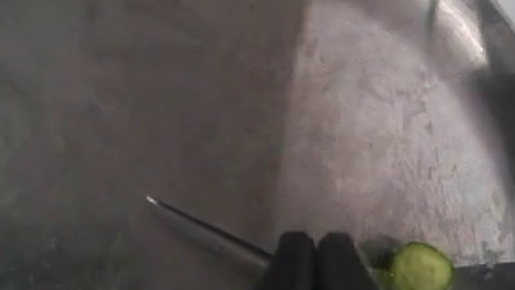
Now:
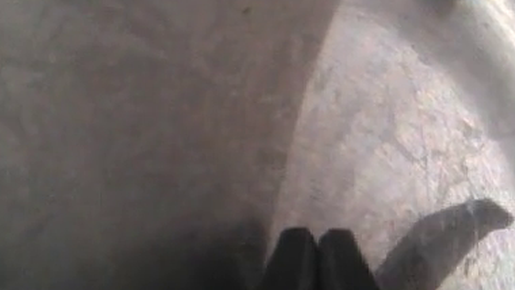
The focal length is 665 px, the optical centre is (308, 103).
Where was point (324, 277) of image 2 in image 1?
on the gripper
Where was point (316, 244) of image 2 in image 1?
on the gripper
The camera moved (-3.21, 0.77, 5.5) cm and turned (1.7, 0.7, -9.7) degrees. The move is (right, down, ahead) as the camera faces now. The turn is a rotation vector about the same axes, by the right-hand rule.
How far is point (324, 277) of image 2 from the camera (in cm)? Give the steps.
Match in image 1: it moves with the camera, so can't triangulate
Depth ≈ 9.8 cm
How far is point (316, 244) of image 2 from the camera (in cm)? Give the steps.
Match in image 1: it moves with the camera, so can't triangulate
Depth ≈ 11.1 cm
